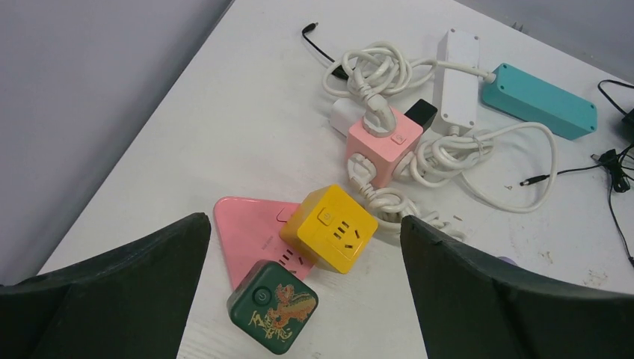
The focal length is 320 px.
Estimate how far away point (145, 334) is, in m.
0.095
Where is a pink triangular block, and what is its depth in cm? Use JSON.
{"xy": [242, 217], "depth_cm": 31.8}
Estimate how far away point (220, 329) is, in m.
0.323
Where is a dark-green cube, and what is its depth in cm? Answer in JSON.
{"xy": [273, 307], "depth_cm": 25.3}
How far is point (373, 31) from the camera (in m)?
0.479
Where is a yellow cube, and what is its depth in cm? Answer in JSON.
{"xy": [330, 228], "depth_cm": 27.8}
